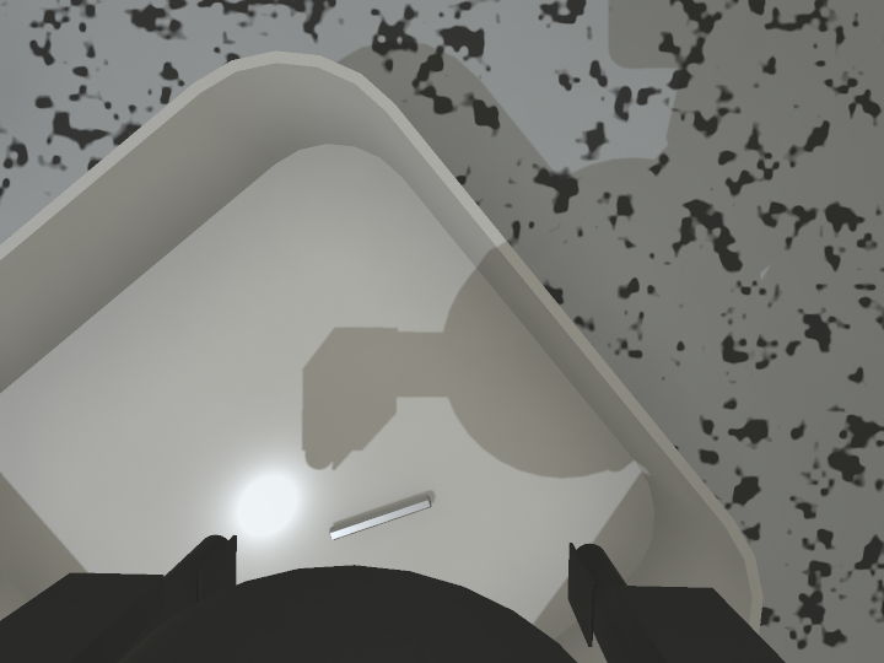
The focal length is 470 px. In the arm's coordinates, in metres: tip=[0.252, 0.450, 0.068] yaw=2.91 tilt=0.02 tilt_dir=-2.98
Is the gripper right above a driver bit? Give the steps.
Driver bit: pixel (379, 517)
Spot straight below the gripper: (410, 505)
Error right in the picture ≈ -0.010 m
Error up in the picture ≈ -0.003 m
Picture right, in the arm's axes = (cos(yaw), sin(yaw)) = (cos(2.91), sin(2.91)) = (-0.973, 0.230)
Picture up, in the arm's axes = (-sin(yaw), cos(yaw)) = (-0.230, -0.973)
Move = error right × picture right + error up × picture up = -0.010 × (-0.973, 0.230) + (-0.003) × (-0.230, -0.973) = (0.010, 0.001) m
Goal = tip + move = (0.252, 0.450) + (0.010, 0.001) = (0.262, 0.451) m
Distance to move = √(0.010² + 0.001²) = 0.010 m
Lined up (within 0.02 m)? 0.010 < 0.02, so yes
